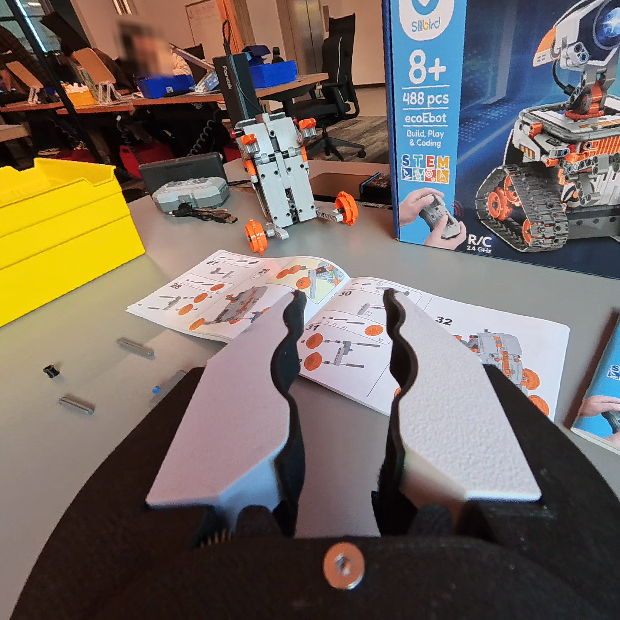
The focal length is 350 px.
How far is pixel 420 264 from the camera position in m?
0.333

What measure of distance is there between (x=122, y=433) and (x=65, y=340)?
15.3 centimetres

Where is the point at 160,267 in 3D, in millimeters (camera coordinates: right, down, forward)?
(-169, -48, 434)

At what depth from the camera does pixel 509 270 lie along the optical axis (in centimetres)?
29.7

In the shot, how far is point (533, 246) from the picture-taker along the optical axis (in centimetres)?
28.6

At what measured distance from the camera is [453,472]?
63mm

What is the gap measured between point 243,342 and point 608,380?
213mm

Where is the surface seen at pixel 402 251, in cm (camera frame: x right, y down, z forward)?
(10.0, -6.1, 36.1)

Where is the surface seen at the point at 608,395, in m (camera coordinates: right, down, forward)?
(0.170, 0.049, 0.177)

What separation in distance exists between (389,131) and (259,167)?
15.7 cm

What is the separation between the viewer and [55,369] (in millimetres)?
303

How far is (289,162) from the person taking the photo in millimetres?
416

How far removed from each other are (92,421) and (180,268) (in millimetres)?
207

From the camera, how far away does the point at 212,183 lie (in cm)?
55.5

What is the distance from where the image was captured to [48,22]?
272.5 cm

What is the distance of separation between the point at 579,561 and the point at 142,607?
0.063m

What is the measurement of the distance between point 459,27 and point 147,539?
12.81 inches

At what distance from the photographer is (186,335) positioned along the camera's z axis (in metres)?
0.315
